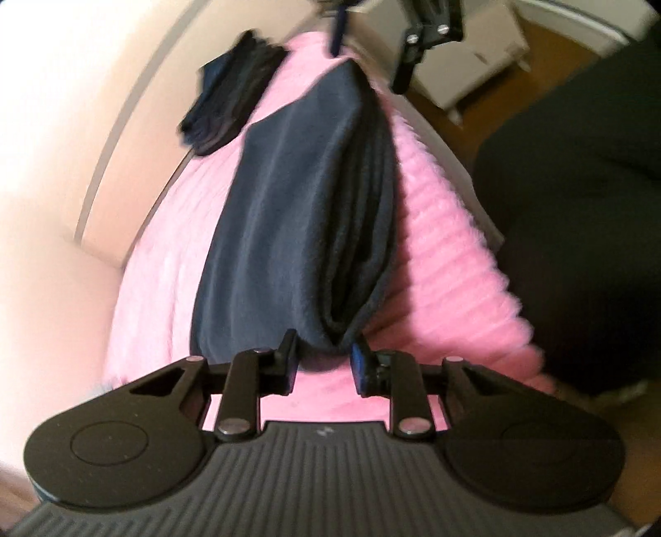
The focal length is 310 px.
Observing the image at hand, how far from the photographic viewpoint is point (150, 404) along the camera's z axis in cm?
6.4

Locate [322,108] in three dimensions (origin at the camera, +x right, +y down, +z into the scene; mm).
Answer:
(-5, -140, 245)

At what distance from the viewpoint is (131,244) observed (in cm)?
128.9

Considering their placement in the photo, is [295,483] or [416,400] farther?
[416,400]

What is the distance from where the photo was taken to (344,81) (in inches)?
9.54

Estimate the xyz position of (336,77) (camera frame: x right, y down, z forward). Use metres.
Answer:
(0.008, -0.179, 0.249)

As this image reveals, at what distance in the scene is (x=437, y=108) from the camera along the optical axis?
0.89m

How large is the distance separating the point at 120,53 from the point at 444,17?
114.4 centimetres

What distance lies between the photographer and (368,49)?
2.590 ft

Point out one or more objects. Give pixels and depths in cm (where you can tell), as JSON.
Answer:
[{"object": "pink ribbed bedspread", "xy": [455, 256], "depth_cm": 17.3}, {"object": "folded navy fleece garment", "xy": [298, 215]}]

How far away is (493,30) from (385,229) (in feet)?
2.77

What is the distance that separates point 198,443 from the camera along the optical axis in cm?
5.4

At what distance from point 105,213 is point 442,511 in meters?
1.56

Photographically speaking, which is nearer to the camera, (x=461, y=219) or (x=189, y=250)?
(x=461, y=219)

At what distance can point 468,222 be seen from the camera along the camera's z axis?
184 mm

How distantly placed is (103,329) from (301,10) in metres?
1.53

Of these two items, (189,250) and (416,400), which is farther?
(189,250)

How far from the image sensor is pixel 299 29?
2.428ft
